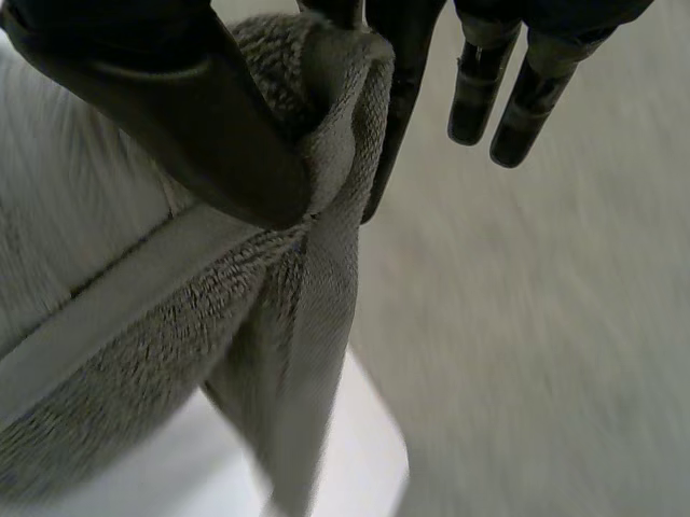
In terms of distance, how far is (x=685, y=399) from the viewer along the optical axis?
495 mm

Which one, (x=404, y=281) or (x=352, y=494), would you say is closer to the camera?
(x=352, y=494)

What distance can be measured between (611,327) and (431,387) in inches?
9.39

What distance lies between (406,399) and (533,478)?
190 millimetres

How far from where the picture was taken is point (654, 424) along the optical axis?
507mm

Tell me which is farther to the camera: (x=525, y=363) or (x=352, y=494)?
(x=525, y=363)

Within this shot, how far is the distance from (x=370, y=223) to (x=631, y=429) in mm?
418

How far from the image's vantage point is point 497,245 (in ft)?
1.810

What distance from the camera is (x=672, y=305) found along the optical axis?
0.492 m

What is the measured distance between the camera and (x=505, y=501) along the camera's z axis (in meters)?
0.571

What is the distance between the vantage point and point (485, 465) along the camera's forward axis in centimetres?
57.6

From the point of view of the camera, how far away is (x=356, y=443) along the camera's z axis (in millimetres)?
495

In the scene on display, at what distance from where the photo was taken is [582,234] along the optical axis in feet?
1.698

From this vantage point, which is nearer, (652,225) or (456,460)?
(652,225)

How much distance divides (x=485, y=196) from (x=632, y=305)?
217 mm

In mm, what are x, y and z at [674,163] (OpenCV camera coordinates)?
(381, -105, 481)

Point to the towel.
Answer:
(129, 322)

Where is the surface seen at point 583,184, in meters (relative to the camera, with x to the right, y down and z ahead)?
(0.295, -0.086, 0.513)
